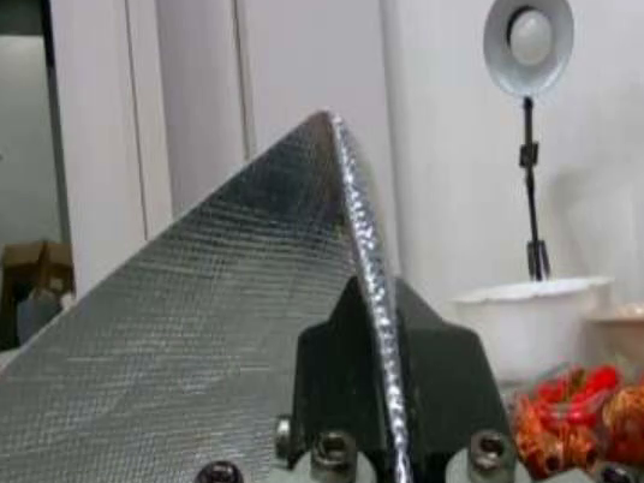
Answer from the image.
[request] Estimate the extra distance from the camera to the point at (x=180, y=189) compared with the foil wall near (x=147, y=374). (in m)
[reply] The gap is 1.1 m.
